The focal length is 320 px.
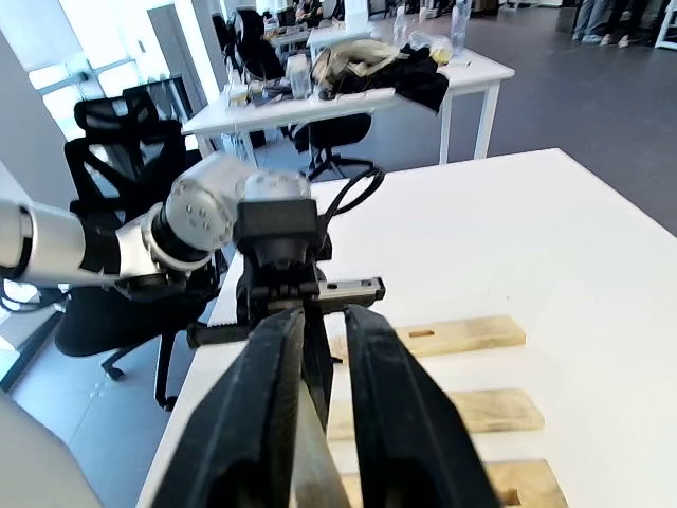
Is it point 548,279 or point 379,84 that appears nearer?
point 548,279

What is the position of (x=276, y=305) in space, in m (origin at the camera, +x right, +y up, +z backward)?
(-0.036, -0.014, -0.204)

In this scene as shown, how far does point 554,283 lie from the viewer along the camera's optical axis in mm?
423

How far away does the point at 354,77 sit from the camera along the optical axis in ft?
3.73

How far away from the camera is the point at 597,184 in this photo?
1.857 ft

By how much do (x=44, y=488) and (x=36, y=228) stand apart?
0.20 meters

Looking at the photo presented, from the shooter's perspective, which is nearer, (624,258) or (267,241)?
(267,241)

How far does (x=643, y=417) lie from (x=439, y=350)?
18.6 cm

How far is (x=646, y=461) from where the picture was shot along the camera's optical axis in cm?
26.4

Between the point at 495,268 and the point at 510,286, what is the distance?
0.04 meters

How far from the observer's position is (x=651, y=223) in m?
0.47

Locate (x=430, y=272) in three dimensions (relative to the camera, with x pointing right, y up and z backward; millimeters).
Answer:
(146, 15, -479)

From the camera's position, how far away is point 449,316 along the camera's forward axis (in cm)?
41.1

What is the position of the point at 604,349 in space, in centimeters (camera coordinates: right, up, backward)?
(29.2, -7.1, -34.4)

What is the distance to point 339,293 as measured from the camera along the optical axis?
22.0cm

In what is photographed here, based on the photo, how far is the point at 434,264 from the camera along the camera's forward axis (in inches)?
19.35

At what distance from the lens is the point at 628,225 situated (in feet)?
1.56

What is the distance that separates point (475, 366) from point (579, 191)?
0.42 metres

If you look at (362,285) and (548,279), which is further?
(548,279)

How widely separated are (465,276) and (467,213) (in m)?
0.17

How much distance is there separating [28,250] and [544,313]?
529 mm

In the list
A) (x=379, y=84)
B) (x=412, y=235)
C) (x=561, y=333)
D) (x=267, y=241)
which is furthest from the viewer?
(x=379, y=84)

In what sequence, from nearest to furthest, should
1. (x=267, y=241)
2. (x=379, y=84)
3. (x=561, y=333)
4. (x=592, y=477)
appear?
(x=267, y=241)
(x=592, y=477)
(x=561, y=333)
(x=379, y=84)
